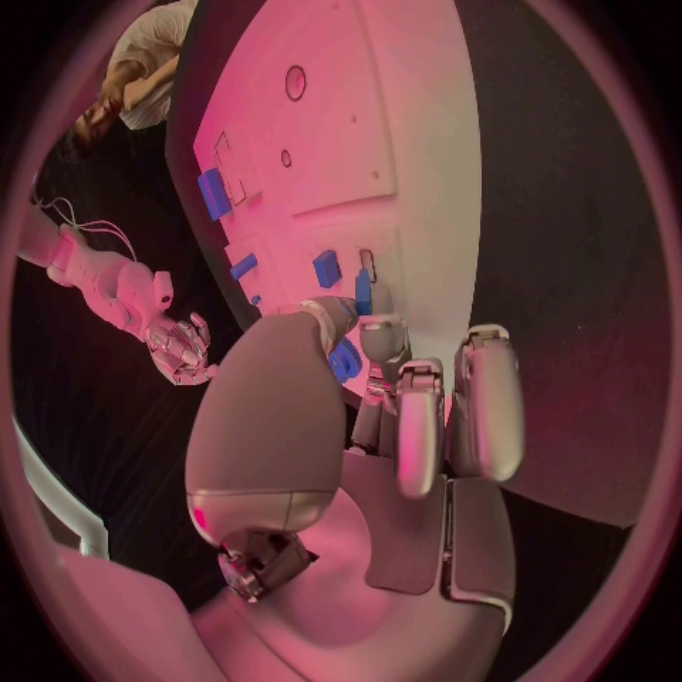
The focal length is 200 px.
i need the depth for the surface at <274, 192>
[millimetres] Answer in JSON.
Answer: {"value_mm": 179}
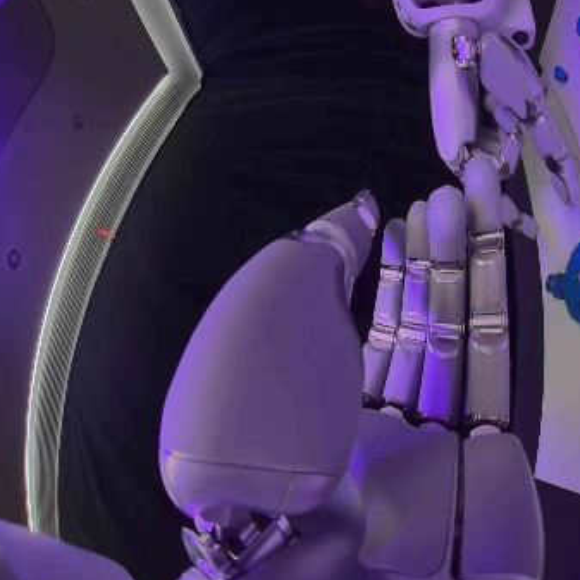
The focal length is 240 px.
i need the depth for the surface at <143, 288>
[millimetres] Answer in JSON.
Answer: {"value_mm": 971}
